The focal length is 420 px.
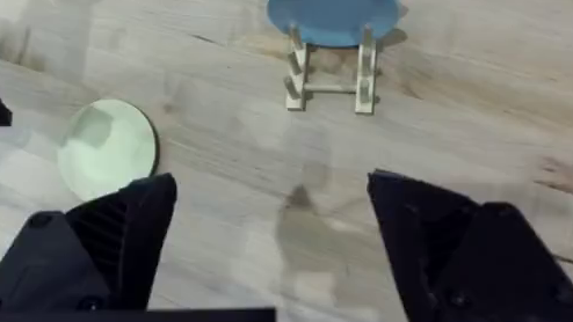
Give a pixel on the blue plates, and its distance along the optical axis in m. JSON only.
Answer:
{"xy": [334, 2], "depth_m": 0.353}

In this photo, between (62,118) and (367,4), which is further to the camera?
(62,118)

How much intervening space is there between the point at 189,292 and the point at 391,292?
0.20 m

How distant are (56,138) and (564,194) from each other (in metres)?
0.52

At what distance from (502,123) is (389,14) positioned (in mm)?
152

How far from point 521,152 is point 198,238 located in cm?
32.0

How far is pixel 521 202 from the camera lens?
1.295 feet

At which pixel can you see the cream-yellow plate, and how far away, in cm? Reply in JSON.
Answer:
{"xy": [108, 151], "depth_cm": 45.7}

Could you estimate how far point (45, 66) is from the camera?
1.577ft

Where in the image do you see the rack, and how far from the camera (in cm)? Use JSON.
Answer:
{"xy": [333, 71], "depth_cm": 42.9}

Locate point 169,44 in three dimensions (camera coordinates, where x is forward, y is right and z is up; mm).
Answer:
(459, -128, 128)

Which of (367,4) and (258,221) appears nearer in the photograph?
(367,4)

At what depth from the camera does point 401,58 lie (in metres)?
0.42

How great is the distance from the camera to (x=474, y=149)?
404 mm

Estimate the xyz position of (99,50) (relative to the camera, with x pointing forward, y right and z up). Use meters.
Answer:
(0.472, -0.213, 0.126)

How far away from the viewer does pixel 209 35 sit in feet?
1.49

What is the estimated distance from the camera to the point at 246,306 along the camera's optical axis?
42.4 cm

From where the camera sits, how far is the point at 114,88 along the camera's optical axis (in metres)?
0.47

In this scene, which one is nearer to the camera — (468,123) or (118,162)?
(468,123)

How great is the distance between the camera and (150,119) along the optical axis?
1.495 feet
